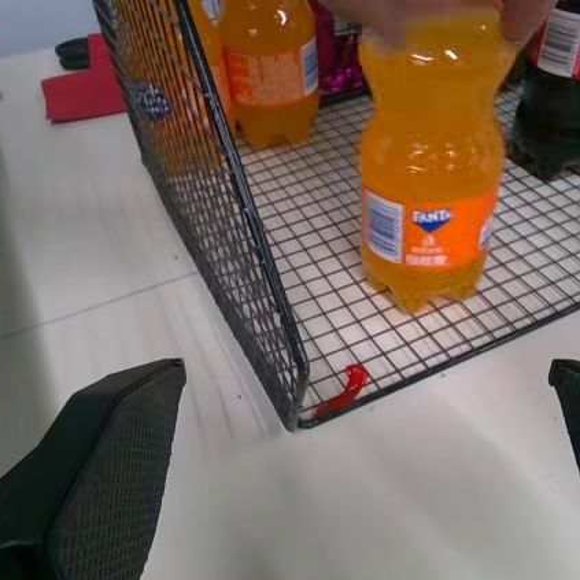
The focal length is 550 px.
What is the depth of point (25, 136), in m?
0.42
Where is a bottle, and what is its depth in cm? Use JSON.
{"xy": [428, 207], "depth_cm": 22.3}
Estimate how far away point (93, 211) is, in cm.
35.4
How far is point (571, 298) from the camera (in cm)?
28.1
